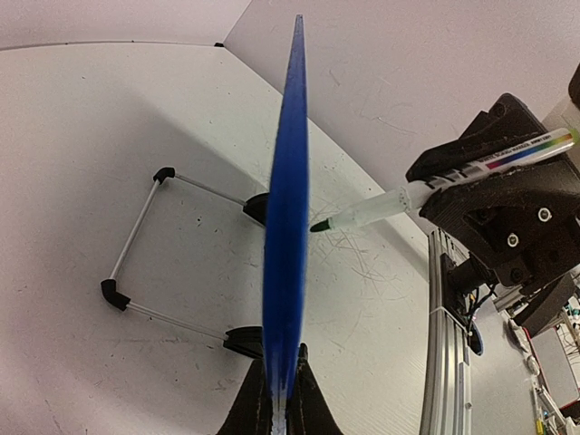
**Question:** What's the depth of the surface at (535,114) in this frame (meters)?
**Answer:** 0.518

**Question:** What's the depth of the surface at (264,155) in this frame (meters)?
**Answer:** 0.459

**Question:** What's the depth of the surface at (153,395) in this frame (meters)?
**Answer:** 0.167

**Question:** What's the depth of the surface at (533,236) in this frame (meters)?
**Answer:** 0.113

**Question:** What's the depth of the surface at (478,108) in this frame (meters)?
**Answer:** 0.573

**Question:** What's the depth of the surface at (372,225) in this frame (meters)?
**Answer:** 0.533

